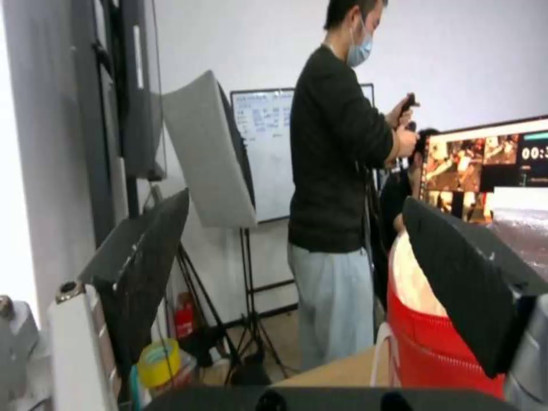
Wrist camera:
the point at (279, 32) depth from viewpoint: 2.8 m
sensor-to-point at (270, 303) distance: 2.9 m
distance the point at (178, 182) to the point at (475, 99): 3.5 m
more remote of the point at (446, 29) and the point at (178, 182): the point at (446, 29)
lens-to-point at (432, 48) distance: 3.2 m
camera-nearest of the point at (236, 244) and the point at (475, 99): the point at (236, 244)
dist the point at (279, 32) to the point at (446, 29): 2.0 m
